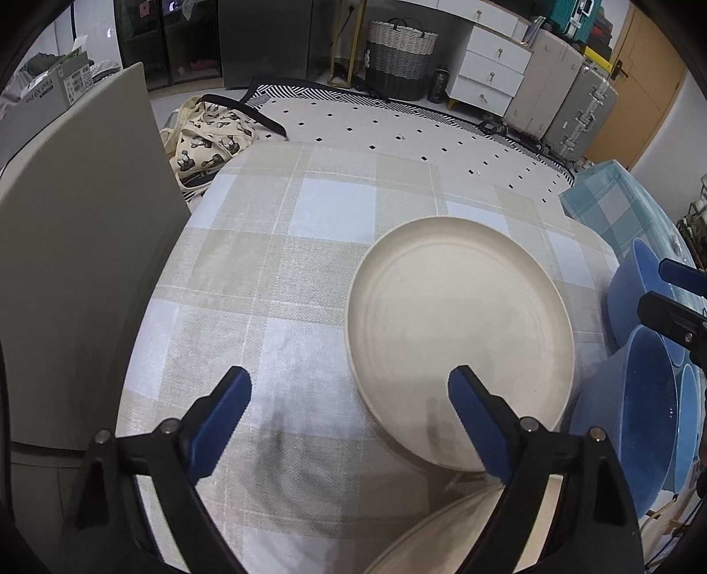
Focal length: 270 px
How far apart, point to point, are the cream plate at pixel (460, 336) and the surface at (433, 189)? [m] They're about 0.163 meters apart.
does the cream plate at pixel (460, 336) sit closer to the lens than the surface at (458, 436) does No
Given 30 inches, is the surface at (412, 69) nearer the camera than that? No
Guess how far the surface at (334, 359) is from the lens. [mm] The camera is 176 millimeters from the surface at (334, 359).
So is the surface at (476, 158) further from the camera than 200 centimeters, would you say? No
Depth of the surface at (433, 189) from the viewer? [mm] Maybe 268 millimeters.
